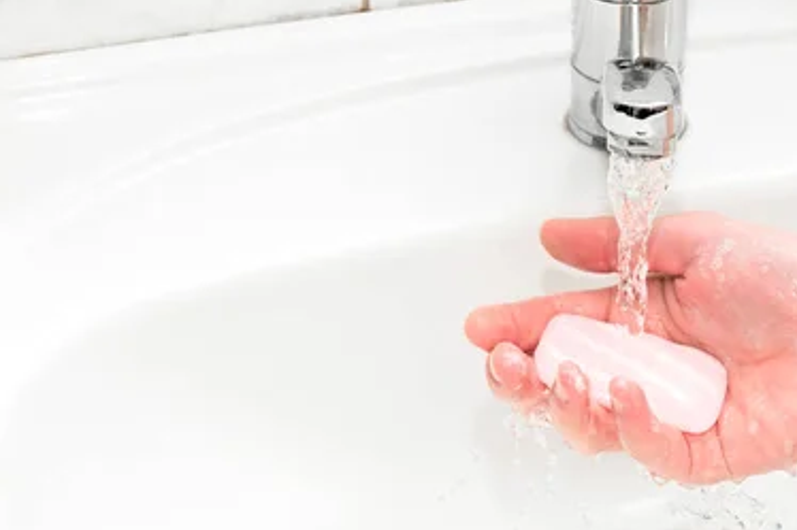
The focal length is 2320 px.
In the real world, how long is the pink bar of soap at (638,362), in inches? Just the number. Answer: 3.1
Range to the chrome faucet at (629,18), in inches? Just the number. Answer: 37.8
